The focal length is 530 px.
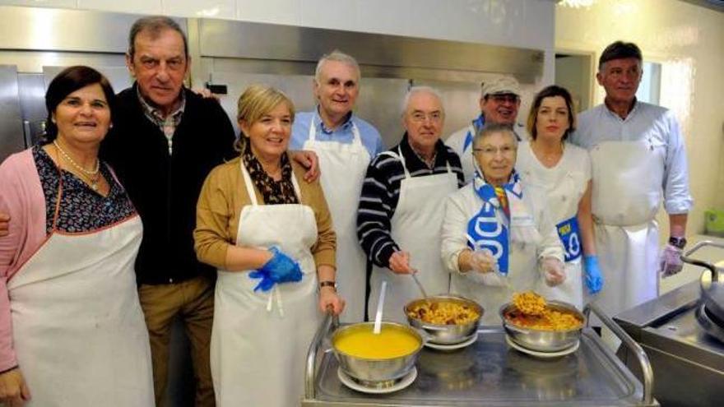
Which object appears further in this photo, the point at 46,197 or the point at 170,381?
the point at 170,381

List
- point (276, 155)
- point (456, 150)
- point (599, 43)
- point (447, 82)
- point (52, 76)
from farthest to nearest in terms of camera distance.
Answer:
point (599, 43), point (447, 82), point (456, 150), point (52, 76), point (276, 155)

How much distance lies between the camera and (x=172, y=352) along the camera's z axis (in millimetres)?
1931

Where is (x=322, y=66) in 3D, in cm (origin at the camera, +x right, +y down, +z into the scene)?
(-15, -50, 194)

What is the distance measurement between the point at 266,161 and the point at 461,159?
91 cm

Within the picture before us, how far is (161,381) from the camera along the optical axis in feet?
5.78

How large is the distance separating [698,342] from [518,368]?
494 mm

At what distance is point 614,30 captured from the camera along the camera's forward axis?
4.71 metres

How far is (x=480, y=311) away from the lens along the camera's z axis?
139cm

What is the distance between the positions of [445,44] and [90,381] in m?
2.34

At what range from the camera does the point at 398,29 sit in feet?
9.17

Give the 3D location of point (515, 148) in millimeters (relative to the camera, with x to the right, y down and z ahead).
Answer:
(512, -184, 1772)

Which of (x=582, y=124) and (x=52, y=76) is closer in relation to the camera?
(x=52, y=76)

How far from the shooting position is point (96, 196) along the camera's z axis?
1.43 meters

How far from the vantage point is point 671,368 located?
1364 millimetres

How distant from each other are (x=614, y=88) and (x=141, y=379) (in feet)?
7.30

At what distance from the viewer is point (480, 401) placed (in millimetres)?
1091

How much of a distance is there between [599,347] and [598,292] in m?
1.19

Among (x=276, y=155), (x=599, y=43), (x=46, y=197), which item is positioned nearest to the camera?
(x=46, y=197)

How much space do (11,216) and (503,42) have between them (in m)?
2.78

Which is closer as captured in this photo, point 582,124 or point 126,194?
point 126,194

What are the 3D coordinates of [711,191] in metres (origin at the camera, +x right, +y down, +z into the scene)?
(4.01, -0.14, 6.09)

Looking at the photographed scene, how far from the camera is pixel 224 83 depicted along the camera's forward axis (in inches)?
88.2
